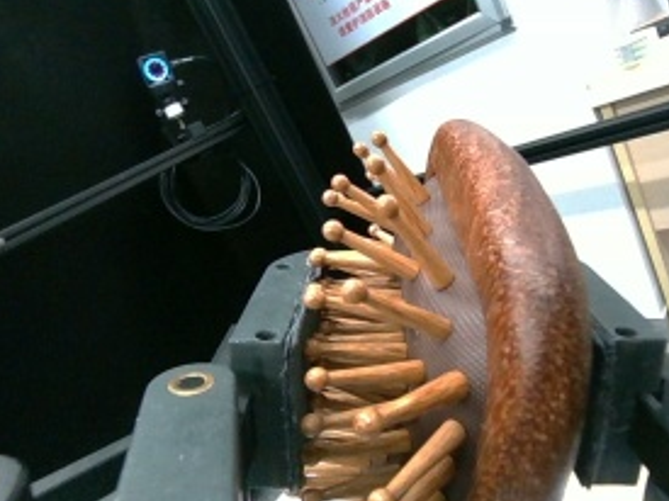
- When you look at this picture and think about how far things are from the camera, which would you say is nearer, the surface at 378,268 or the surface at 653,62? Tell me briefly.
- The surface at 378,268 is nearer.
- When you look at this picture and think about how far things are from the camera, which would you say is nearer, the surface at 71,341 or the surface at 152,451? Tell me briefly.
- The surface at 152,451 is nearer.
- When you look at this picture and think about how far things are from the camera, which would you say is nearer, the surface at 203,161 or the surface at 429,424? Tell me briefly.
- The surface at 429,424 is nearer.
- What's the distance from my viewpoint to the surface at 616,44? Tell me briefly.
- Close to 43.7 inches.
- The surface at 429,424 and the surface at 616,44: distance? Tell me briefly.
- About 50.5 inches.
